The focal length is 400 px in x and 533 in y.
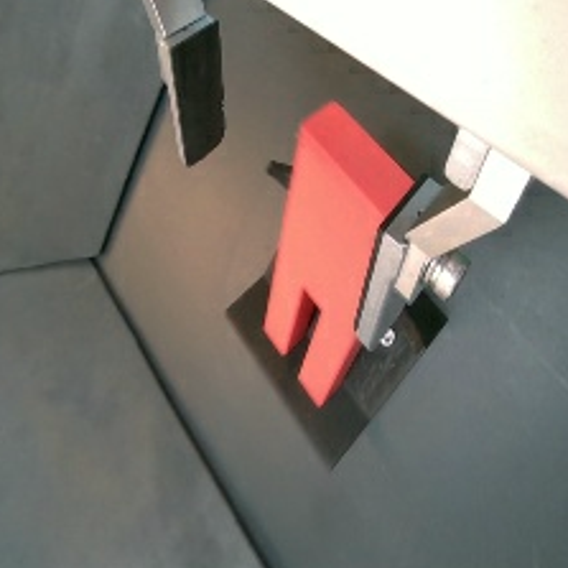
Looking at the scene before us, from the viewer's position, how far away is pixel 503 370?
0.838ft

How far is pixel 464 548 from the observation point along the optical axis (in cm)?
27.3

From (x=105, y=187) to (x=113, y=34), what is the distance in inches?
4.41

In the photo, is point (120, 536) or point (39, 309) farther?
point (39, 309)

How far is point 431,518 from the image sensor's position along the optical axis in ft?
0.925

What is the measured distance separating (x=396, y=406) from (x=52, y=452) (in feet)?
1.049

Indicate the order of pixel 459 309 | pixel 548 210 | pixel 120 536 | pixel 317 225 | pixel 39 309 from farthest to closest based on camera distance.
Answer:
pixel 39 309 > pixel 120 536 > pixel 459 309 > pixel 548 210 > pixel 317 225

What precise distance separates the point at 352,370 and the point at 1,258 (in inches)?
15.56

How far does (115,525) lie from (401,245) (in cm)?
35.2

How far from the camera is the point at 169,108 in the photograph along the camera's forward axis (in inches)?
14.76

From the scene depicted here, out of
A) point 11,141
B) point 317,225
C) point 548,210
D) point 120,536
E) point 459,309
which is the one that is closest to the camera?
point 317,225

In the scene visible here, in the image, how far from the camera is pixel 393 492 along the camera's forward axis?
0.294m

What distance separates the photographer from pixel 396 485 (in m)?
0.293

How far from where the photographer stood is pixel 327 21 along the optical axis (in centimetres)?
7.9

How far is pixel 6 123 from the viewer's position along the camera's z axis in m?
0.367

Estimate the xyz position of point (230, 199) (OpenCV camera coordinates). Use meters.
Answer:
(-0.047, -0.055, 0.348)

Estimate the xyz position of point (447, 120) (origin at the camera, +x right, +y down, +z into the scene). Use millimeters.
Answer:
(104, -79, 263)

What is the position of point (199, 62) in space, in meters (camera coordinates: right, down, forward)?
(-0.031, -0.060, 0.144)

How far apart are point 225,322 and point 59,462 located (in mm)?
192

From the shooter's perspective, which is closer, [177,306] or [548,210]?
[548,210]

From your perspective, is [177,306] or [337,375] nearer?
[337,375]

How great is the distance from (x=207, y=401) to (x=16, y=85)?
0.933 feet

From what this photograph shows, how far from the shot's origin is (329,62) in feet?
0.975
